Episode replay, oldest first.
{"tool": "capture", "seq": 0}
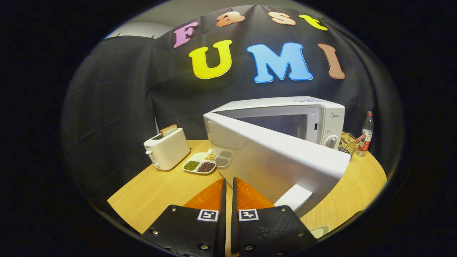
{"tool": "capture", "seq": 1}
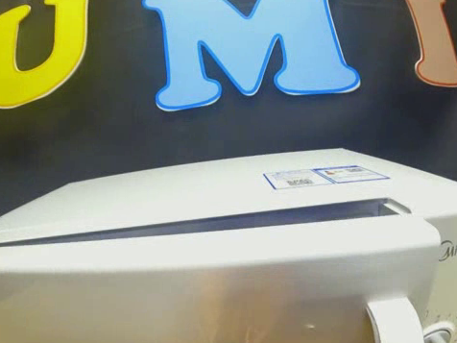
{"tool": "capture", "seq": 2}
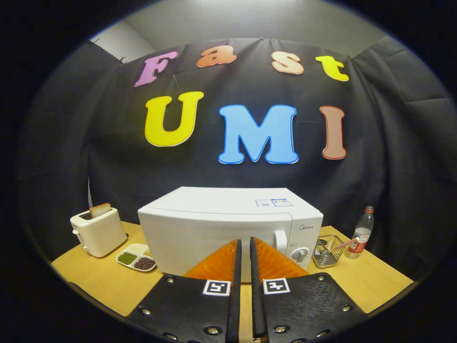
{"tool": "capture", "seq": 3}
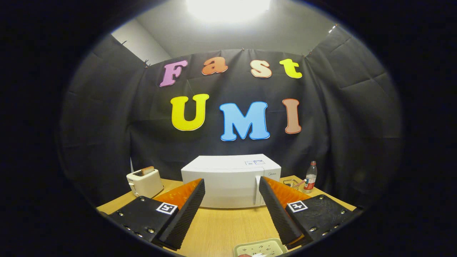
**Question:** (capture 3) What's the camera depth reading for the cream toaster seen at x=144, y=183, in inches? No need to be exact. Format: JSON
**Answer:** {"value_in": 16}

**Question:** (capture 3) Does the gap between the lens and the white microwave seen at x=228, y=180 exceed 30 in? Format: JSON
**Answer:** {"value": false}

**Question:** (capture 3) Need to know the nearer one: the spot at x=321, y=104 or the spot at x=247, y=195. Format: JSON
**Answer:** {"value": "spot at x=247, y=195"}

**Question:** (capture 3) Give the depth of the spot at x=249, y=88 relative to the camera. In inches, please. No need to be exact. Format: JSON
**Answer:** {"value_in": 32}

